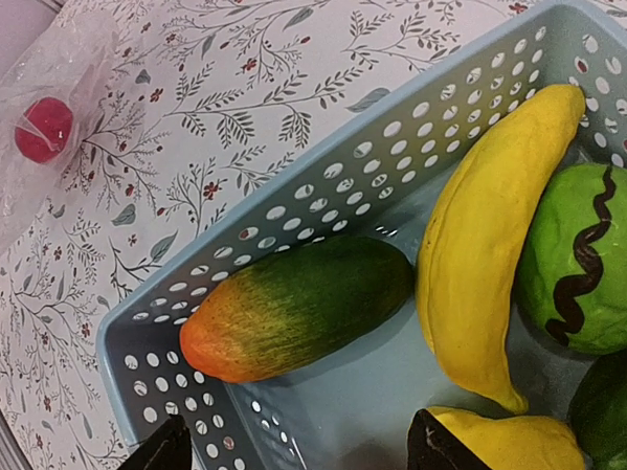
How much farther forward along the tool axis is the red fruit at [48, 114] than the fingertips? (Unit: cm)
About 29.8 cm.
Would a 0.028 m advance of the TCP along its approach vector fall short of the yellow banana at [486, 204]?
yes
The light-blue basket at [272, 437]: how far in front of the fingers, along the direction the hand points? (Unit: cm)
It's 6.7 cm.
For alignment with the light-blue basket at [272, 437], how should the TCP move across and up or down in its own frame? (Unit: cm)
In the gripper's own frame, pointing the fingers straight at the light-blue basket at [272, 437] calls for a shift of 1.4 cm left and 10.0 cm down.
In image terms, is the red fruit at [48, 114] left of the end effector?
yes
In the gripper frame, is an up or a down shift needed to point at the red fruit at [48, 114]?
In the tool frame, pointing straight at the red fruit at [48, 114] requires the gripper to move up.
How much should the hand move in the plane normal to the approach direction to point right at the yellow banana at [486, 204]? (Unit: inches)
The sideways and vertical offset from the gripper's axis to the yellow banana at [486, 204] is 2.6 in right and 2.1 in up.
